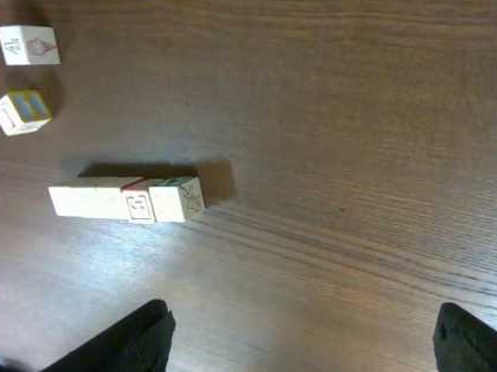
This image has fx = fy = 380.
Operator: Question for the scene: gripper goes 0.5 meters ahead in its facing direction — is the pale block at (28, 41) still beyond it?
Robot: No
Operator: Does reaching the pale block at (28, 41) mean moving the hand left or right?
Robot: Left
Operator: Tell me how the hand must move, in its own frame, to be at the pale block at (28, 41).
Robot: 0.227 meters to the left, 0.049 meters up, 0.256 meters forward
